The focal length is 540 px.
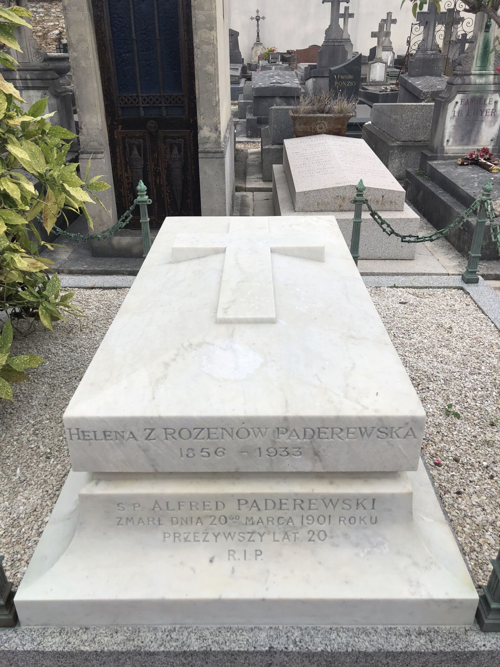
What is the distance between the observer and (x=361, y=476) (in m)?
2.18

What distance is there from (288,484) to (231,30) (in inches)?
1163

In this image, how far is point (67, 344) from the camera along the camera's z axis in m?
4.40

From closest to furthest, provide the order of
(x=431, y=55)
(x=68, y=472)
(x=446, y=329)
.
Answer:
(x=68, y=472)
(x=446, y=329)
(x=431, y=55)

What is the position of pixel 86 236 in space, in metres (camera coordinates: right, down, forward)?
(-1.91, -1.14, 6.28)

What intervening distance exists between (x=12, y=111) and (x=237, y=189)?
6549 millimetres

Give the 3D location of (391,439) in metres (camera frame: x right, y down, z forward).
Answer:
(0.54, 0.40, 2.03)

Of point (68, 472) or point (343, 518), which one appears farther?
point (68, 472)

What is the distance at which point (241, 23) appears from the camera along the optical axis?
28000mm

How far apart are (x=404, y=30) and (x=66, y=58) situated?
24133 mm

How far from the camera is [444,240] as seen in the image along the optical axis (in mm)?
7266

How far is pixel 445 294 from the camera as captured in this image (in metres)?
5.35

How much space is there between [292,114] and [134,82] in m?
3.00

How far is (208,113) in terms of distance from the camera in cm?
611

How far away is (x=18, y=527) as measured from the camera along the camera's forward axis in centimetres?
275

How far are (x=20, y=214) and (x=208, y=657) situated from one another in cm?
256

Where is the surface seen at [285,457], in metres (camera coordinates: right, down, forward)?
(0.14, 0.48, 2.08)

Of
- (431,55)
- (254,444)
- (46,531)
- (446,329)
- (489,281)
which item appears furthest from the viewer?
(431,55)

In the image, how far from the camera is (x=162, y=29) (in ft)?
19.5

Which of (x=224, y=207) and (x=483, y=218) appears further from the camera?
(x=224, y=207)

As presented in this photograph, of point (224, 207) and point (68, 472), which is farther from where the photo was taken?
point (224, 207)

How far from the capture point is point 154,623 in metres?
2.20

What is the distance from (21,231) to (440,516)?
3.12 m
